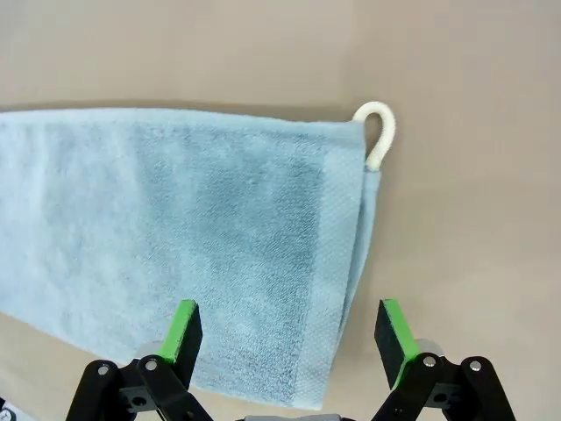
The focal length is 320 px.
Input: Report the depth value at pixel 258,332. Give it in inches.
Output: 7.0
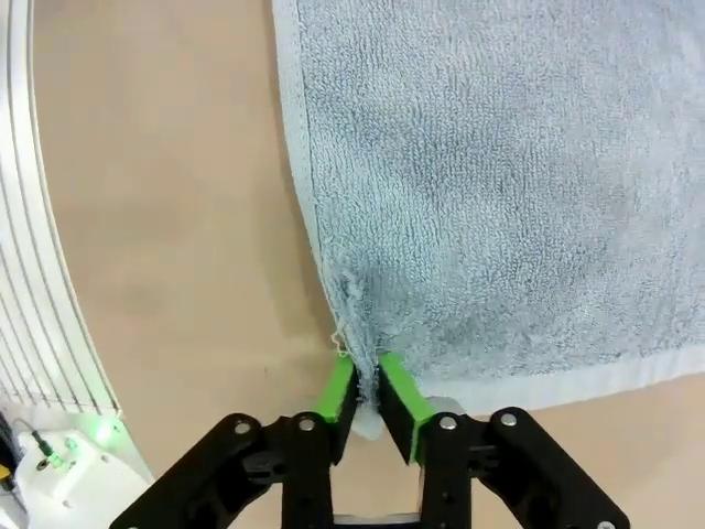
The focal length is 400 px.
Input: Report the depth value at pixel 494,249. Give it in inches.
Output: 5.1
